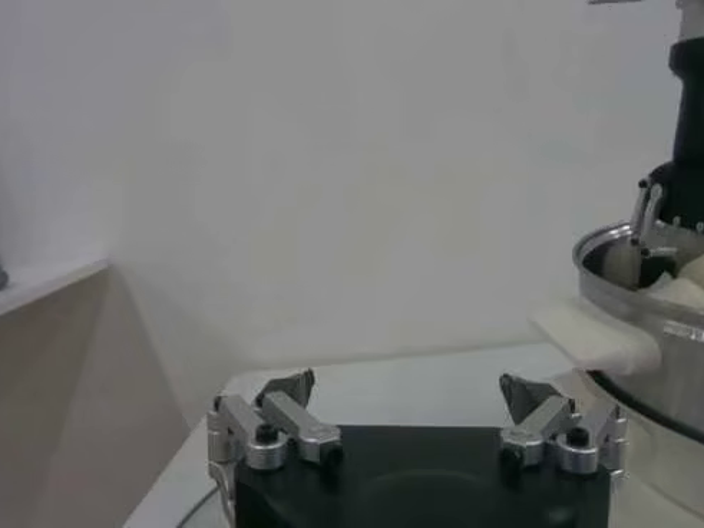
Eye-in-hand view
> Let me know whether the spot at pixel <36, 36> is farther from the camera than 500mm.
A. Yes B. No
A
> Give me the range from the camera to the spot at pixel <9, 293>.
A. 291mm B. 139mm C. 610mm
C
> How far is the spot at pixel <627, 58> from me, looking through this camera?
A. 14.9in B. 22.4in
B
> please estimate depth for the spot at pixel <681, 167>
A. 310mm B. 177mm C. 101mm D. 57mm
A
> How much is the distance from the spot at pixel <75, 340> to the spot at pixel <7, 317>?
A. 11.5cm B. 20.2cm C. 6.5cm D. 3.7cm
A
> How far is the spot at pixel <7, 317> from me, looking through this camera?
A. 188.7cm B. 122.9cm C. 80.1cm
C
